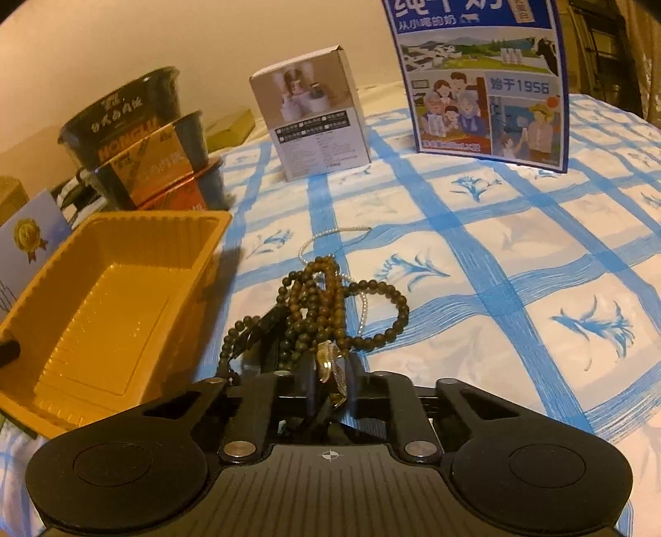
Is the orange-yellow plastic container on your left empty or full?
The orange-yellow container looks empty.
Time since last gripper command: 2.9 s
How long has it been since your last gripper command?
2.9 seconds
How far away does the tray near (103,314) sit from the point where this was shot, in cm? Digits only.
29.5
Is point (529,102) more distant from the camera than 54 centimeters? (yes/no)
no
distance camera point (80,199)
Use cm. Digits only.
76.6
Is point (92,207) more in the foreground than point (378,287)? (yes/no)
no
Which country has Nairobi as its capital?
Nairobi is the capital of Kenya.
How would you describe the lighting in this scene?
Warm indoor light, fairly bright
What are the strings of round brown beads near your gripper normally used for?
Wearing as jewellery or counting prayers
